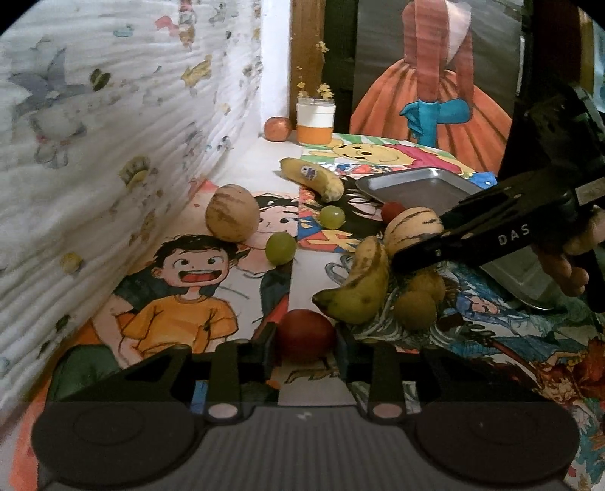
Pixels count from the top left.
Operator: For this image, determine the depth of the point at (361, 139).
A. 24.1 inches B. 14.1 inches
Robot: A
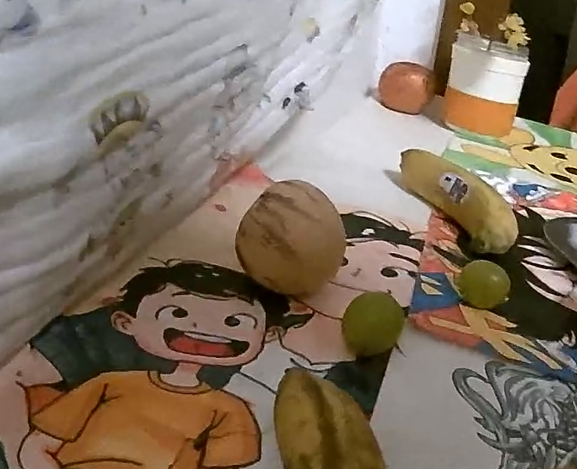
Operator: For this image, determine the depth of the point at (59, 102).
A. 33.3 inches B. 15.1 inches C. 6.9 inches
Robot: C
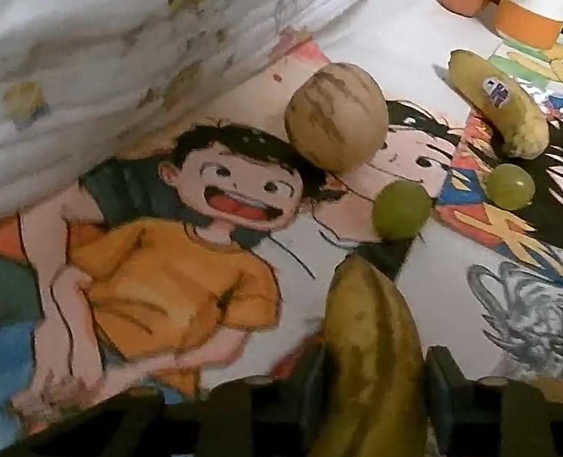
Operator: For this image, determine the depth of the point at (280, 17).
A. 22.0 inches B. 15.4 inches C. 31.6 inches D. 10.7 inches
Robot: D
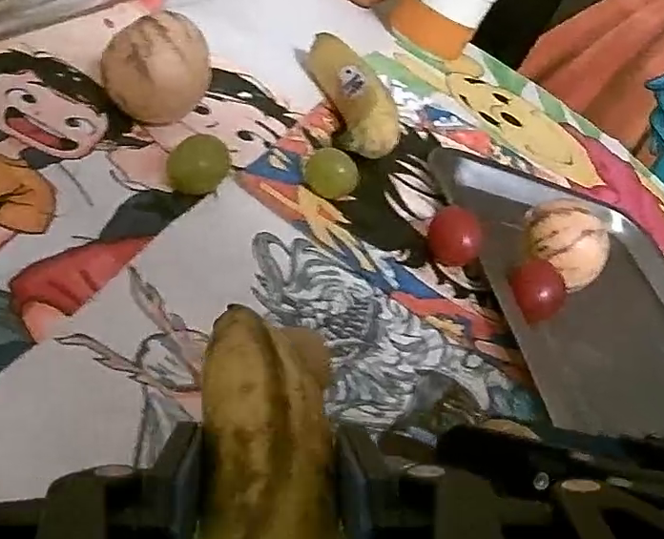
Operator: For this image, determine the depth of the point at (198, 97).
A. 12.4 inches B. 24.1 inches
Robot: A
